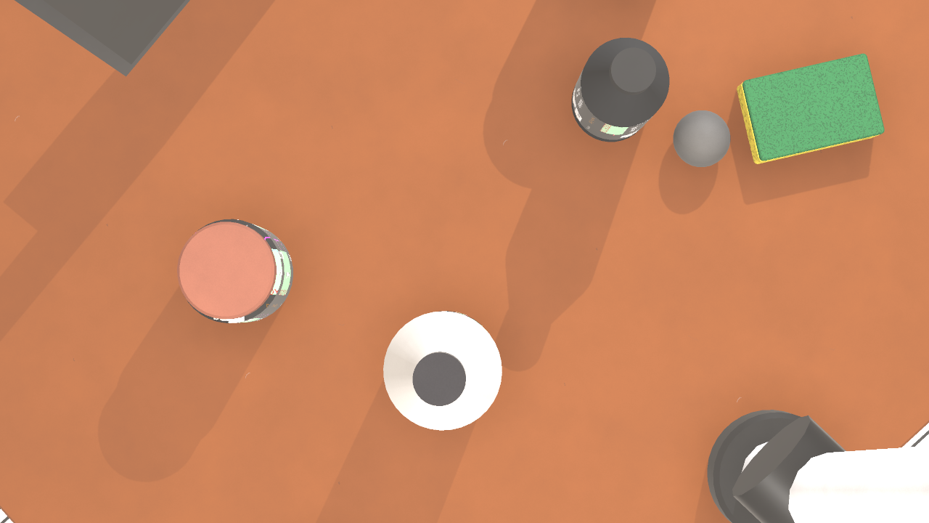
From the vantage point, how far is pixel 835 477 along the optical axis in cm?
86.6

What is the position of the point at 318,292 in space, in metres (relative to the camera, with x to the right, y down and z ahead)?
(-0.112, 0.024, 1.121)

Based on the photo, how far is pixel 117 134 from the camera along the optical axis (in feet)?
3.69

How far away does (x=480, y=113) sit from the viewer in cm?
112.6

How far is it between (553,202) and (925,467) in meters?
0.44

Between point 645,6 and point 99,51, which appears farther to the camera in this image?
point 645,6

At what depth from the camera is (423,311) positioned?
1.12 meters

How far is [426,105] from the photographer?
1.13 meters

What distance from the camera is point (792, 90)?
1096 millimetres

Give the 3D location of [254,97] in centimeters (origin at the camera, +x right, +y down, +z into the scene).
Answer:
(-16.2, -12.6, 112.6)

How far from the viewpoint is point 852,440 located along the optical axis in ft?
3.66

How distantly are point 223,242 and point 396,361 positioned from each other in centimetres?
18.7

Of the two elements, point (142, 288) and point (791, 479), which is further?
point (142, 288)

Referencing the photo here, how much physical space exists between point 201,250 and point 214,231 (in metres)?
0.02

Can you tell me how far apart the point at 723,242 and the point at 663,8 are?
0.19m

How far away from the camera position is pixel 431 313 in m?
0.93

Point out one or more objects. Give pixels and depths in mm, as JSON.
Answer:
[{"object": "sponge", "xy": [810, 108], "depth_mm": 1096}, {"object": "bottle", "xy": [620, 89], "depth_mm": 977}]

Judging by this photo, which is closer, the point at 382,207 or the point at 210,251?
the point at 210,251
